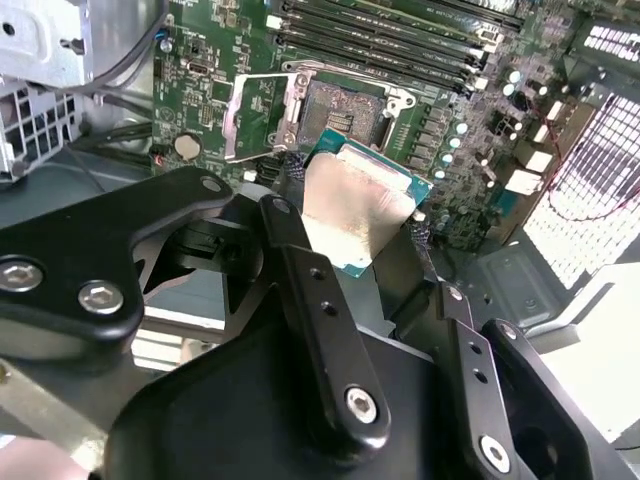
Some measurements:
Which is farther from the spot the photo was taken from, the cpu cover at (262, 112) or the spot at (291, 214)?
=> It would be the cpu cover at (262, 112).
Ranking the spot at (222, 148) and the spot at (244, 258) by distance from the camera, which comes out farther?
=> It's the spot at (222, 148).
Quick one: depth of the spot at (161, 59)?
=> Somewhere near 28.6cm.
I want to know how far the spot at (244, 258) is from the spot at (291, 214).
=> Roughly 1.8cm.
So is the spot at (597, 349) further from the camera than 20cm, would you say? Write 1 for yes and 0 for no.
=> 1
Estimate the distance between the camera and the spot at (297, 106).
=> I'd say 29.6cm.
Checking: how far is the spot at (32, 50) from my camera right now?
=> 20.8cm from the camera.
